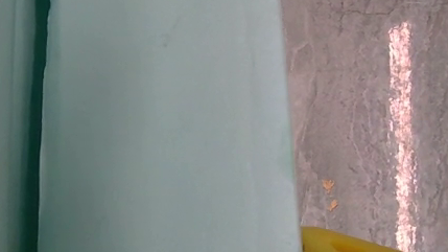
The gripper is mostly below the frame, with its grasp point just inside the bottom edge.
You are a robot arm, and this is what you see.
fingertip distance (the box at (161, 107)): 0.047 m
